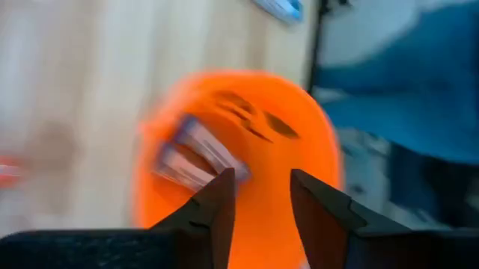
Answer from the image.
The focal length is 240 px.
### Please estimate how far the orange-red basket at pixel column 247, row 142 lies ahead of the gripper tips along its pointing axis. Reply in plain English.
To be level with the orange-red basket at pixel column 247, row 142, the gripper must still advance 14.3 centimeters.

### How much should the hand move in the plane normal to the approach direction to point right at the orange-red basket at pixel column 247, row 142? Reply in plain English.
The sideways and vertical offset from the gripper's axis to the orange-red basket at pixel column 247, row 142 is 0.5 centimeters to the left and 3.8 centimeters down.

